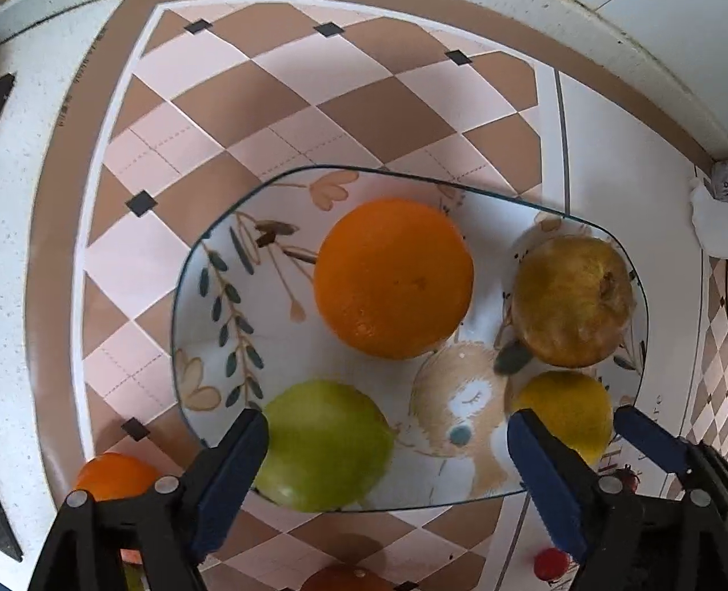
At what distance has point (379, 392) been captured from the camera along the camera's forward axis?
0.556 ft

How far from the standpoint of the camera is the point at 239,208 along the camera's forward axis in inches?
5.35

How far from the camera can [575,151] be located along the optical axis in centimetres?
20.0

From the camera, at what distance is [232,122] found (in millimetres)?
160

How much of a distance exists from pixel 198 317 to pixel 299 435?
6.7 cm

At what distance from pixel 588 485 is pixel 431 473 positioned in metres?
0.113

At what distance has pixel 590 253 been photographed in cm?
13.1

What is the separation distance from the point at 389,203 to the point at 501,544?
246mm

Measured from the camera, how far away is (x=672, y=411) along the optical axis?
234 mm

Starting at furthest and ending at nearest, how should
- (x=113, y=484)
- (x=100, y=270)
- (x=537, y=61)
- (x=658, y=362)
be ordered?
1. (x=658, y=362)
2. (x=537, y=61)
3. (x=100, y=270)
4. (x=113, y=484)

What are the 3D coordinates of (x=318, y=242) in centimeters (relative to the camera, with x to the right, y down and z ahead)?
(-2.1, -2.4, 16.1)

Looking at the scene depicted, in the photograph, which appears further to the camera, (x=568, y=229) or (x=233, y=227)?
(x=568, y=229)

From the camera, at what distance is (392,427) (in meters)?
0.171

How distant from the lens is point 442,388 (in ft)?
0.577

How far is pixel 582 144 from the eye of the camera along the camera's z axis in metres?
0.202

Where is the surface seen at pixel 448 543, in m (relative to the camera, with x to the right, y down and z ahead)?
(0.055, 0.166, 0.188)

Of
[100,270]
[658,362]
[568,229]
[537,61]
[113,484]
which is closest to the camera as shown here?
[113,484]

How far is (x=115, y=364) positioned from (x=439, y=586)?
10.28 inches

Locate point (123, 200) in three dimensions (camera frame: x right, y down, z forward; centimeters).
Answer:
(-12.9, -5.2, 15.0)

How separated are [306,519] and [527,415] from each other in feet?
0.470

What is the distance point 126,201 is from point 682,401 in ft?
1.598

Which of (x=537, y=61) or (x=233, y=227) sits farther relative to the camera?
(x=537, y=61)

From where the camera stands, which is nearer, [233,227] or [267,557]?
[233,227]
